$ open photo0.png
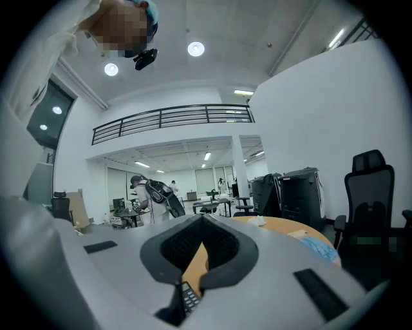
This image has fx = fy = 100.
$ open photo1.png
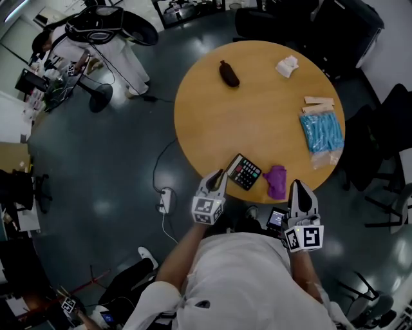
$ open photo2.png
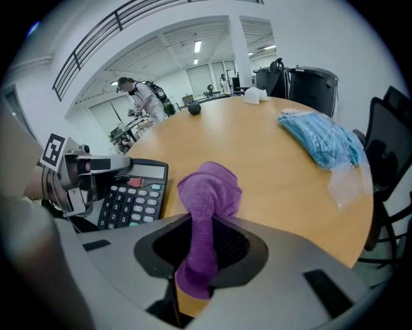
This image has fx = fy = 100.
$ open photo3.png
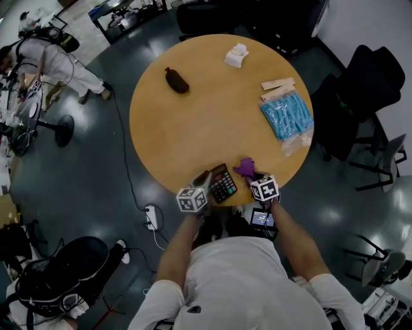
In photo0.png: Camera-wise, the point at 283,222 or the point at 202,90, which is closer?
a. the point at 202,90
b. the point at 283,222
b

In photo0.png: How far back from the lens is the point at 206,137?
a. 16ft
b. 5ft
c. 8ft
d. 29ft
c

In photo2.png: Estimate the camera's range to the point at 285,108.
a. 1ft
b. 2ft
a

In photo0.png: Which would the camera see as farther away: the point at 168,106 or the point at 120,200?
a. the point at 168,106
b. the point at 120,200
b

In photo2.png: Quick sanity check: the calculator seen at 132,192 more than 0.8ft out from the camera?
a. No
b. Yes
a

